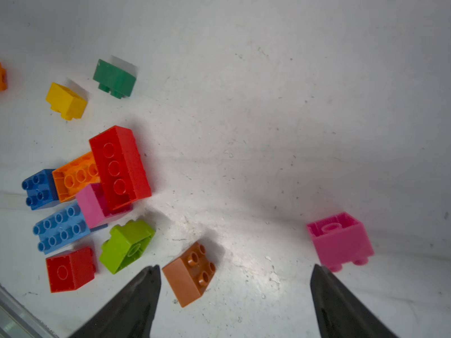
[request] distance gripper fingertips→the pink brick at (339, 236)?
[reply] Approximately 68 mm
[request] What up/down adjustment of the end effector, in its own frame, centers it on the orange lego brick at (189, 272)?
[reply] Down 38 mm
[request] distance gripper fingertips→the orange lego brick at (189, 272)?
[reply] Approximately 60 mm
